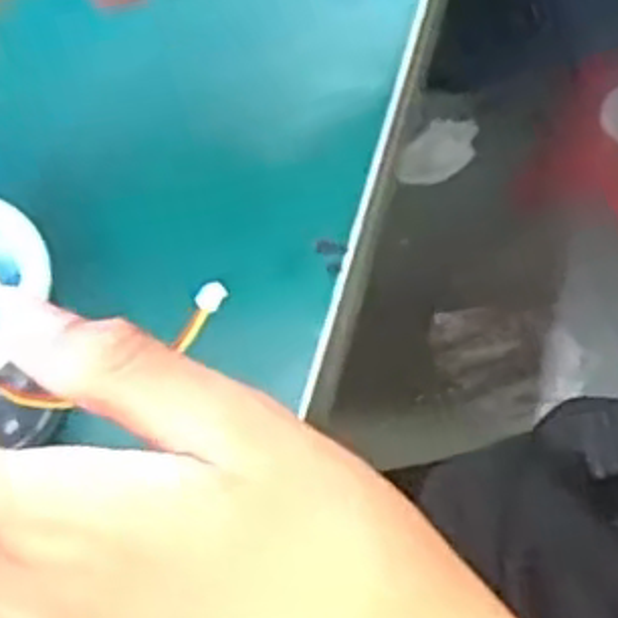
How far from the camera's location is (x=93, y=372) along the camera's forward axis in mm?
261

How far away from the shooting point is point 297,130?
0.390 m

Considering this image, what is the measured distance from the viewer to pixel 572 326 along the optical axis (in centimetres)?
117.9

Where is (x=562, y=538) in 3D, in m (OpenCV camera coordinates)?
(0.100, 0.091, 0.492)

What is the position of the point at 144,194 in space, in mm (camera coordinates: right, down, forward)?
(-52, -36, 380)

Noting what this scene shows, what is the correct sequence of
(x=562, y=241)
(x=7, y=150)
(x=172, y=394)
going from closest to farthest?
(x=172, y=394) → (x=7, y=150) → (x=562, y=241)

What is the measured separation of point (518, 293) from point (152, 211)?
859 millimetres

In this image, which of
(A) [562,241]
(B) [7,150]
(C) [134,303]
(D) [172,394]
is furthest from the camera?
(A) [562,241]

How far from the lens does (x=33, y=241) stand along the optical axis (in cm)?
29.2

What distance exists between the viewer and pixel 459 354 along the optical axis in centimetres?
118.2

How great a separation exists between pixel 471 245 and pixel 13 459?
1.017m

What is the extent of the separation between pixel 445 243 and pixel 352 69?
0.847 meters

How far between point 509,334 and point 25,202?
0.866 metres

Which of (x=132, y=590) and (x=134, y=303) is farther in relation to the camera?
(x=134, y=303)

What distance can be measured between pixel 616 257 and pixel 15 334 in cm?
99.9

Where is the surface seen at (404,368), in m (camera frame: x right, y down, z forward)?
(0.092, 0.057, 1.180)

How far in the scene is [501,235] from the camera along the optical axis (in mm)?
1237

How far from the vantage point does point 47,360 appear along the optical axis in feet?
0.875

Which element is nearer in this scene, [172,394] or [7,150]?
[172,394]

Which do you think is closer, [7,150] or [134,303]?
[7,150]

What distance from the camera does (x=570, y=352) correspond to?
45.97 inches

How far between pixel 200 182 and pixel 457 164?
0.934 meters

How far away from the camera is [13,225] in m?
0.295
